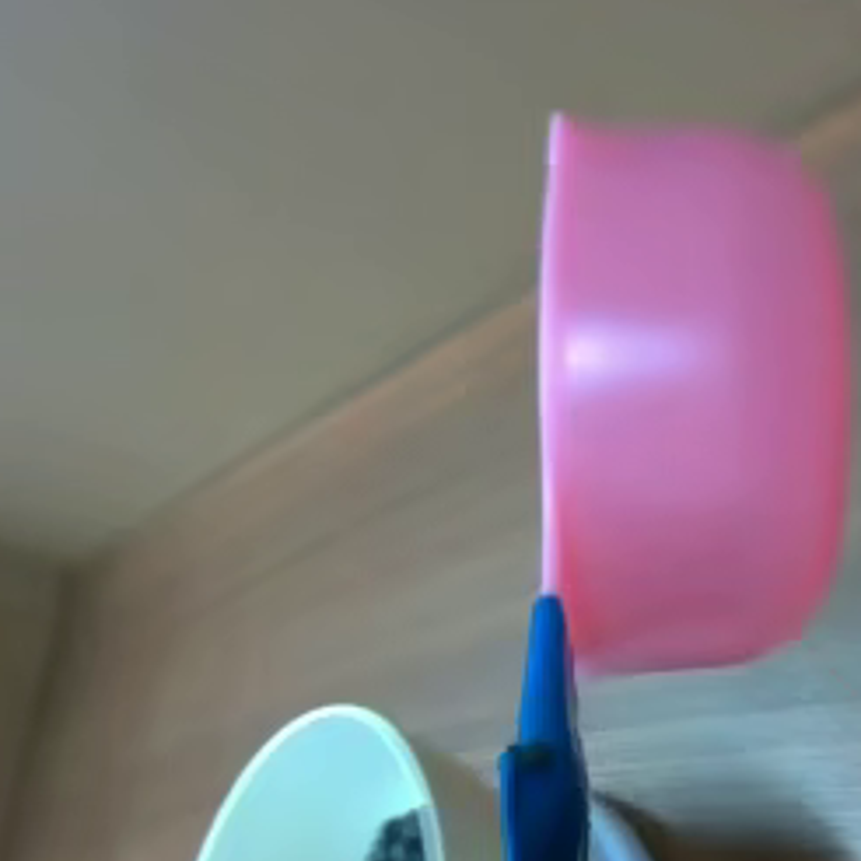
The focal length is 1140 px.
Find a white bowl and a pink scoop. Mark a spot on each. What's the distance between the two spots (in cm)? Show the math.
White bowl: at (341, 775), depth ≈ 40.3 cm
Pink scoop: at (691, 271), depth ≈ 12.8 cm
Gap across the image ≈ 13.7 cm
Depth gap = 40.3 − 12.8 = 27.5 cm
Distance = √(gap across the image² + depth gap²) = √(13.7² + 27.5²) = 30.7 cm
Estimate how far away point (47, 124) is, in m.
0.49
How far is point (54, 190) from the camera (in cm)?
53.6
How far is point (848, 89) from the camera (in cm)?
42.1
